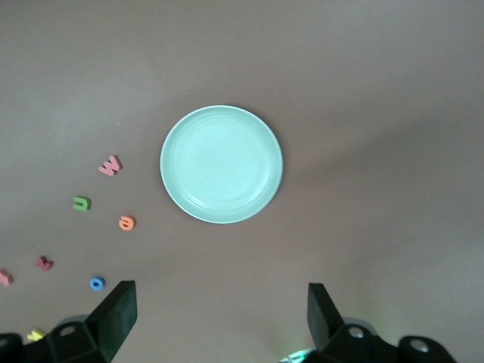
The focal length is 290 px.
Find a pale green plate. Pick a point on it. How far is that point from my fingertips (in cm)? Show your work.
Where the fingertips would meet: pixel (224, 289), depth: about 16.4 cm
Pale green plate: pixel (221, 163), depth: about 49.9 cm
Forward = object depth - fingertip depth = 49.9 - 16.4 = 33.5 cm
Right of the fingertips: about -2.6 cm
Down from the fingertips: about -9.2 cm
Distance = sqrt(forward^2 + right^2 + down^2) = sqrt(33.5^2 + (-2.6)^2 + (-9.2)^2) = 34.8 cm
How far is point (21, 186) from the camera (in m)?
0.507
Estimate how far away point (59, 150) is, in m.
0.491
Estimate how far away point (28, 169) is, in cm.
49.9
